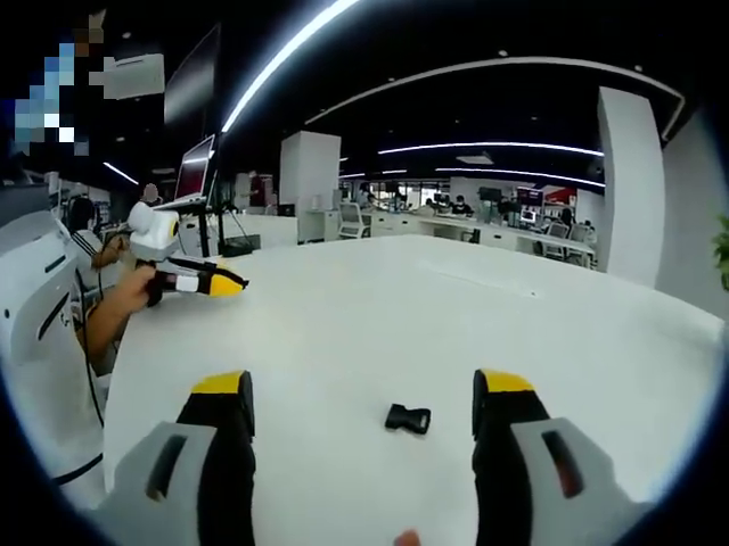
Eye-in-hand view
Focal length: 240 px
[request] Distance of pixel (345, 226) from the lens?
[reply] It's about 3.69 m away.
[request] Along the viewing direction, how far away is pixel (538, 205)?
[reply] Around 3.86 m.
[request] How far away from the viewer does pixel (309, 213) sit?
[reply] The depth is 4.79 m.
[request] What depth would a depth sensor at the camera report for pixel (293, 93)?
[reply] Approximately 3.01 m.
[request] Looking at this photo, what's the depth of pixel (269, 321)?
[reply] That's 0.28 m.
